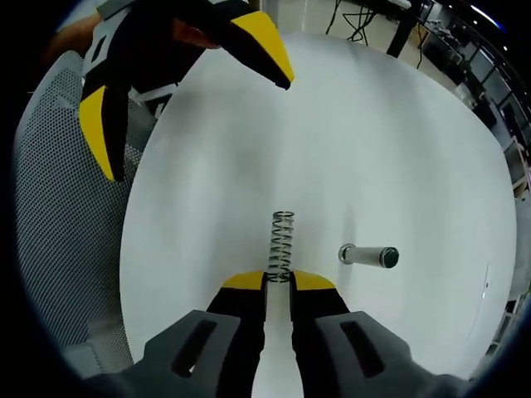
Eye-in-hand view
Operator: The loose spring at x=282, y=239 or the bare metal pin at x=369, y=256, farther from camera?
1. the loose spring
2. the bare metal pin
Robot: 1.
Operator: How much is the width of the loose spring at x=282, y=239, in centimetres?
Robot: 1.5 cm
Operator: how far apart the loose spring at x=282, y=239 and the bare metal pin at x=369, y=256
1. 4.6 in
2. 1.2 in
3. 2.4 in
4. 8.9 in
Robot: 3.
